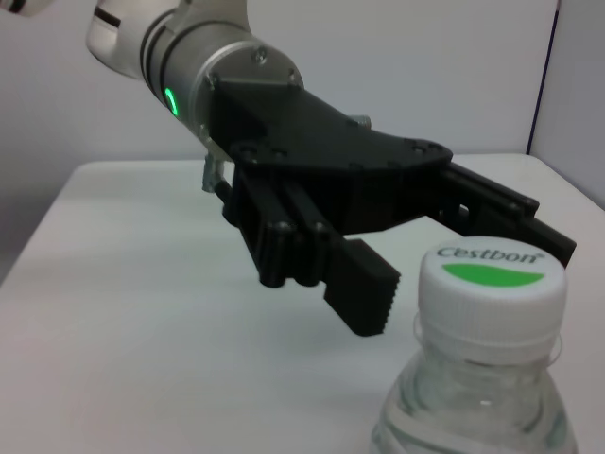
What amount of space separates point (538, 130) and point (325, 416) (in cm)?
57.5

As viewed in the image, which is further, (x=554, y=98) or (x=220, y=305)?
(x=554, y=98)

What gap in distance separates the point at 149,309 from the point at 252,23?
0.381m

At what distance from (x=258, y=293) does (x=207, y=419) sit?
0.138m

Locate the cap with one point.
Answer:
(492, 282)

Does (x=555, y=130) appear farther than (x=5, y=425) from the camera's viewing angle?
Yes

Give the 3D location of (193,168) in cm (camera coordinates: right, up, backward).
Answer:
(-14.4, 7.4, -71.1)

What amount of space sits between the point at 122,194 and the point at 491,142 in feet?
1.602

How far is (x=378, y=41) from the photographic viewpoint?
2.311ft

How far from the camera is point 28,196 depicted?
0.732 m

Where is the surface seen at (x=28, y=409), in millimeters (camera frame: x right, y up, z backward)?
(-175, -113, -361)

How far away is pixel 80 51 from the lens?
0.656 m

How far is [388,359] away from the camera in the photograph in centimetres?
41.2

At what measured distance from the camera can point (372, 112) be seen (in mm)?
748

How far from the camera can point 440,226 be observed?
0.594 metres

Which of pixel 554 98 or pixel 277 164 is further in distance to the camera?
pixel 554 98

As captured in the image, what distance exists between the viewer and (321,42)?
695 millimetres

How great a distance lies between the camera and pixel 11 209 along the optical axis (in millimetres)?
737
